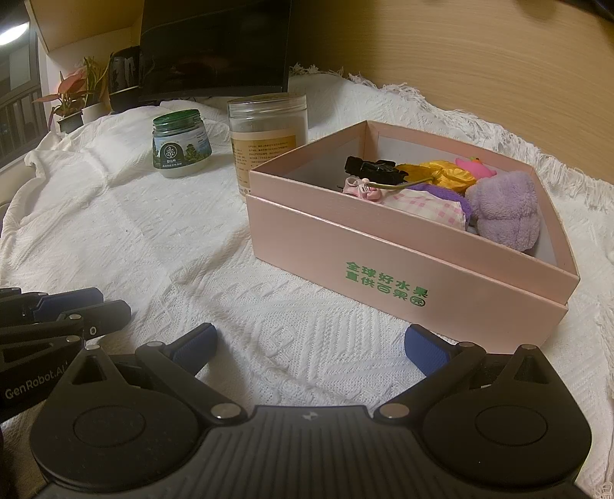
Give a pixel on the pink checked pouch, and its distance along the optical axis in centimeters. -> (426,205), 15.7 centimeters
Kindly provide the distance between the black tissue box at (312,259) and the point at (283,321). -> No black tissue box in view, so I can't say.
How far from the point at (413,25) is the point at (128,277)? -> 46.1 centimeters
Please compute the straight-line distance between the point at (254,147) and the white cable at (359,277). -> I don't see a white cable.
